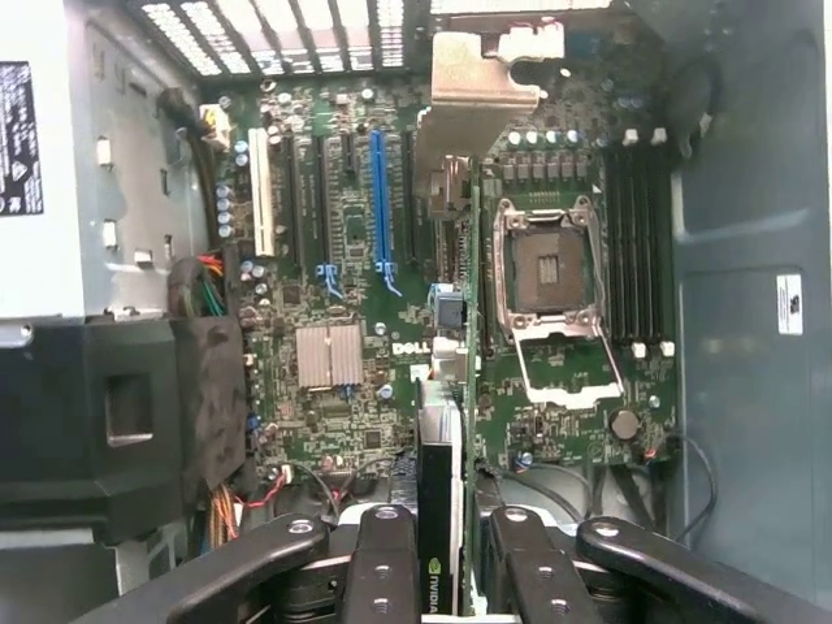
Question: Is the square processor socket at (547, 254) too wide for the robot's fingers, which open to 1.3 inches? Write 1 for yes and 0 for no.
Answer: 1

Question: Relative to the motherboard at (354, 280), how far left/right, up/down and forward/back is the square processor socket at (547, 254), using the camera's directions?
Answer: 5.4 inches right, 0.7 inches up, 0.0 inches forward.

